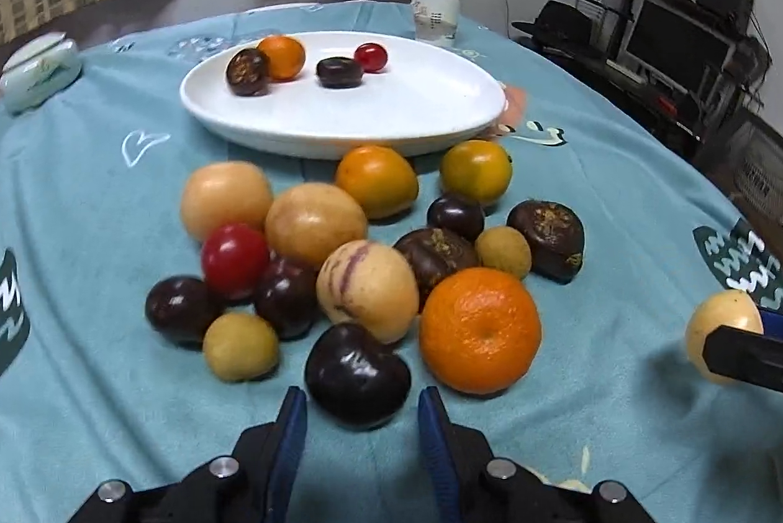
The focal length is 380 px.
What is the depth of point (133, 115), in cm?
27.3
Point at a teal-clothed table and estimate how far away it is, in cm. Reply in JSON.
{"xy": [68, 203], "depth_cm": 19.9}
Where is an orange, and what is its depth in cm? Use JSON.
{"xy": [479, 330], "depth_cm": 12.2}
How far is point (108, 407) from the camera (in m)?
0.12
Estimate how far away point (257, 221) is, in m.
0.16
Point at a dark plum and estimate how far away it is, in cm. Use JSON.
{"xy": [358, 374], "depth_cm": 11.8}
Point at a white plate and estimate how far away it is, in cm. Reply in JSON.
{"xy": [441, 115], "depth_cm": 27.2}
